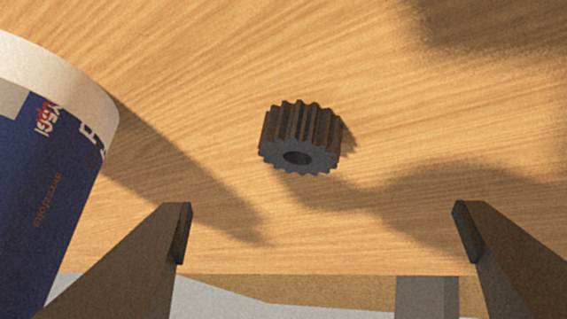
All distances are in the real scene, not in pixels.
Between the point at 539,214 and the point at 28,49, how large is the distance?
0.664 ft

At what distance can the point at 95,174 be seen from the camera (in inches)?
5.95

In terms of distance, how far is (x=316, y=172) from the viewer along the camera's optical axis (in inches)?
5.64

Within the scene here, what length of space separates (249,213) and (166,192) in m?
0.049

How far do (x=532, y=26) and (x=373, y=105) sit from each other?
0.047 meters

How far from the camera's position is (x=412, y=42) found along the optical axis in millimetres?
100

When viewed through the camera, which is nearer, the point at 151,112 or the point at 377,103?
the point at 377,103

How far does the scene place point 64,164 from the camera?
13.1 cm

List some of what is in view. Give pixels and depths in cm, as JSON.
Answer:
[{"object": "gear", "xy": [301, 136], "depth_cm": 12.7}]

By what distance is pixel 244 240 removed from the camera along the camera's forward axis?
1.002 ft

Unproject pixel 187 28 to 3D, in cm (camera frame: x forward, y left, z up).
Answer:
(11.0, 2.6, 3.5)

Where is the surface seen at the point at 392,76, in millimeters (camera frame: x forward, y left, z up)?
(113, -30, 23)

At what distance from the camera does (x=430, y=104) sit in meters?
0.121

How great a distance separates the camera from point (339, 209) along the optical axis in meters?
0.212

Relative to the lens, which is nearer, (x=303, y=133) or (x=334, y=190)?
(x=303, y=133)

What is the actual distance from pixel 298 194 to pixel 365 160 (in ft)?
0.174

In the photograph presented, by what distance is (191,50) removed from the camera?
0.118 meters

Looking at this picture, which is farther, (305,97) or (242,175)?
(242,175)
